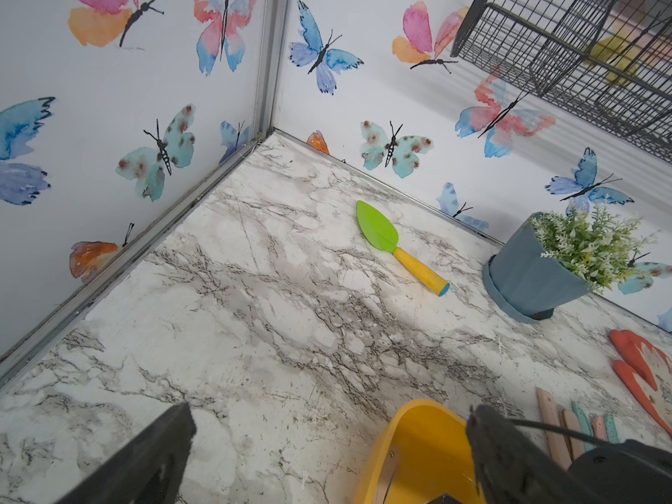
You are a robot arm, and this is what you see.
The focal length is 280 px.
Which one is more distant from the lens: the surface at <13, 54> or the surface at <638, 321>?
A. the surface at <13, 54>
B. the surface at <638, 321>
B

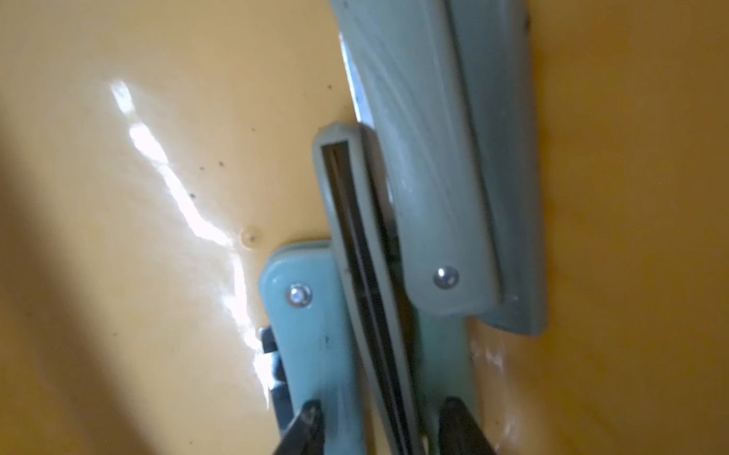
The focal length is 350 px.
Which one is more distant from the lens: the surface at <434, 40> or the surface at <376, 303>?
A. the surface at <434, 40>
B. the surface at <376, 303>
B

